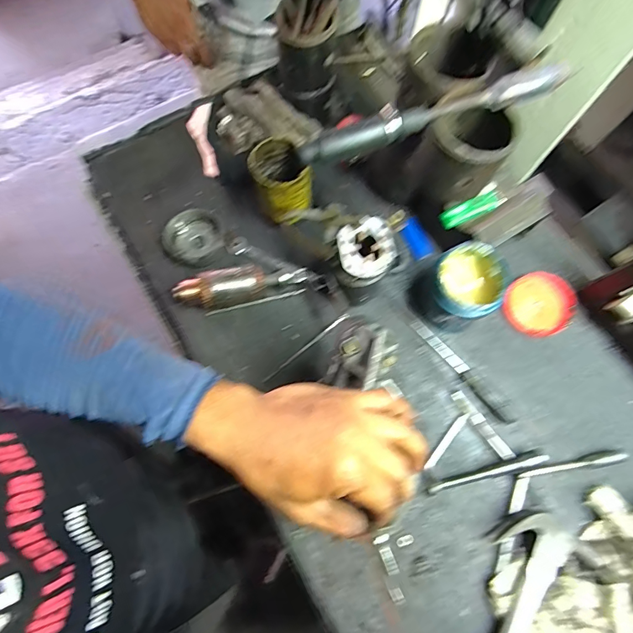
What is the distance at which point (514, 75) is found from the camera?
396 mm

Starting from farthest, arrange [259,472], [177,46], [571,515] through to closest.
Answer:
[177,46] > [571,515] > [259,472]

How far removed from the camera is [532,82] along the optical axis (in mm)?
398

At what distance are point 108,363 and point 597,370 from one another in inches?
24.08

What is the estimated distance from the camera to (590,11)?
55.7cm

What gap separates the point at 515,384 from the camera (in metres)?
0.571

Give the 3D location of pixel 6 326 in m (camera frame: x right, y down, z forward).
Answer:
(-0.215, 0.007, 0.286)

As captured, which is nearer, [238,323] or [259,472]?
[259,472]

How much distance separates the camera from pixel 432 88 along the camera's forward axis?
1.433 ft

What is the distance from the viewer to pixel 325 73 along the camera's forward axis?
1.901 feet

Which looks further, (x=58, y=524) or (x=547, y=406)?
(x=547, y=406)

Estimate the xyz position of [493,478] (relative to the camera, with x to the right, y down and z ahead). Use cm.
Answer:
(23.0, 21.0, 53.4)

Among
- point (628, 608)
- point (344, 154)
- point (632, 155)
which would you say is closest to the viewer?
point (344, 154)

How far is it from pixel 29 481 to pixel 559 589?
0.552 metres

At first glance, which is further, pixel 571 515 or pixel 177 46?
pixel 177 46

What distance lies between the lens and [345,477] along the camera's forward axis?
25.4cm

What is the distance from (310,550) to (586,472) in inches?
14.46

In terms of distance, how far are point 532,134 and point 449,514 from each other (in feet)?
2.045

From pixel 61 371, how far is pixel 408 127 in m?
0.363

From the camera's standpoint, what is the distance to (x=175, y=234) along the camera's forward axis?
62.3 centimetres

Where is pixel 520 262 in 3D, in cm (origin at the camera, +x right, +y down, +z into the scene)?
(30.7, -8.1, 61.8)

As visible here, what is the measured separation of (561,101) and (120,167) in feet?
2.324

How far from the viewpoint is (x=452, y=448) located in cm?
54.1
